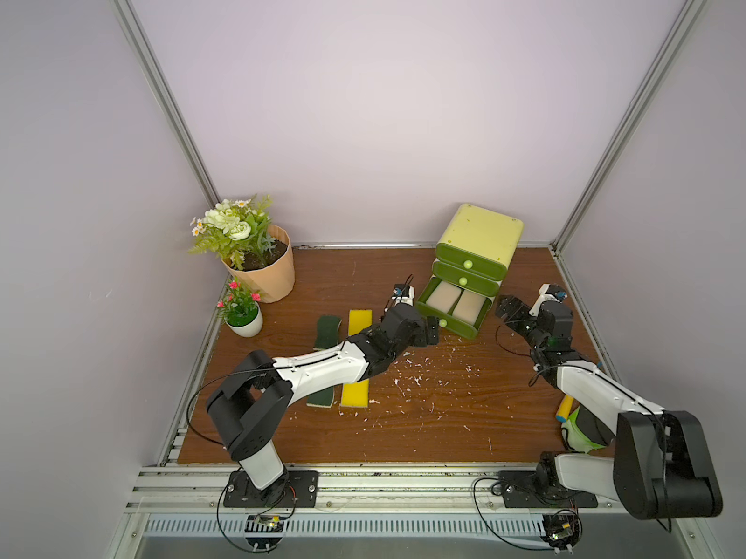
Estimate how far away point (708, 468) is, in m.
0.417
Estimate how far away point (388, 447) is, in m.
0.808
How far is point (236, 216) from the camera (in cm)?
85.5
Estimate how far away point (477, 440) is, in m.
0.819
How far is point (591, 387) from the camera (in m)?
0.545
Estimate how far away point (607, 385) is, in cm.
53.7
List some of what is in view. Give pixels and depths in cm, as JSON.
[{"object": "middle green drawer", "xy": [448, 272], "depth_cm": 97.4}, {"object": "top green drawer", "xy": [463, 259], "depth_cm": 92.5}, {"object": "pink flowers small plant", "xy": [240, 306], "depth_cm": 95.5}, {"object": "small white flower pot", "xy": [252, 329], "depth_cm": 94.9}, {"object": "white flowers green plant", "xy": [239, 231], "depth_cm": 84.3}]
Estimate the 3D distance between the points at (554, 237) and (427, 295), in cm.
55.9
